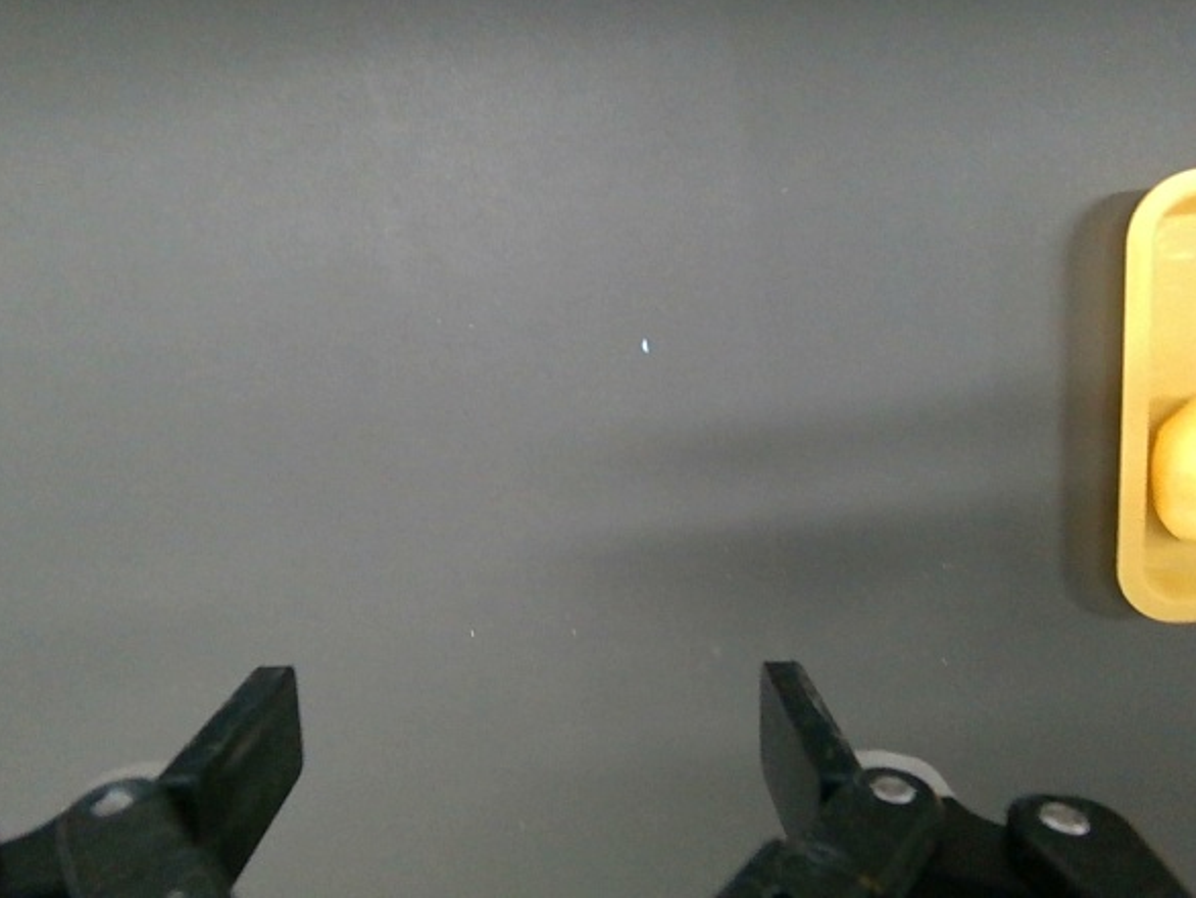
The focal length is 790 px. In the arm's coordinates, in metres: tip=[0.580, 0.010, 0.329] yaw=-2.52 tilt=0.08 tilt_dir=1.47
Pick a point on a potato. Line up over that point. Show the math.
Potato: pixel (1190, 454)
Going straight down, the gripper lands at: (593, 438)
Error right in the picture ~ 0.334 m
Error up in the picture ~ -0.004 m
Picture right, in the arm's axes = (cos(yaw), sin(yaw)) = (cos(-2.52), sin(-2.52)) = (-0.813, -0.582)
Picture up, in the arm's axes = (-sin(yaw), cos(yaw)) = (0.582, -0.813)
Move = error right * picture right + error up * picture up = 0.334 * (-0.813, -0.582) + (-0.004) * (0.582, -0.813) = (-0.274, -0.191) m
New position = tip + move = (0.580, 0.010) + (-0.274, -0.191) = (0.306, -0.181) m
Distance to move = sqrt((-0.274)**2 + (-0.191)**2) = 0.334 m
Lined up already (within 0.02 m)? 0.334 >= 0.02, so no
